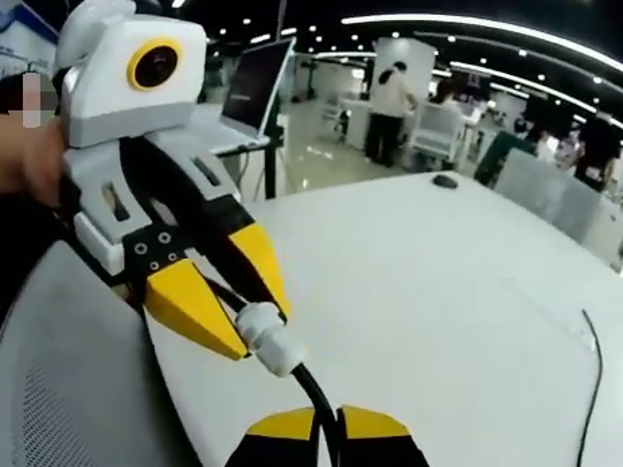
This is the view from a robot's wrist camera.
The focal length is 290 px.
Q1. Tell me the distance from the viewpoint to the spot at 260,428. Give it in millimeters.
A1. 74

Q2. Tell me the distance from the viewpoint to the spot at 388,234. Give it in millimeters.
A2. 579

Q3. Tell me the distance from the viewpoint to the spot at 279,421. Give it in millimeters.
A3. 79

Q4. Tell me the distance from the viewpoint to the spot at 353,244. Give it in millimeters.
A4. 538

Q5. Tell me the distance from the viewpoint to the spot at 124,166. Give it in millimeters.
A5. 127

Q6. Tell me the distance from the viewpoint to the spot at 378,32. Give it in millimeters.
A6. 4574

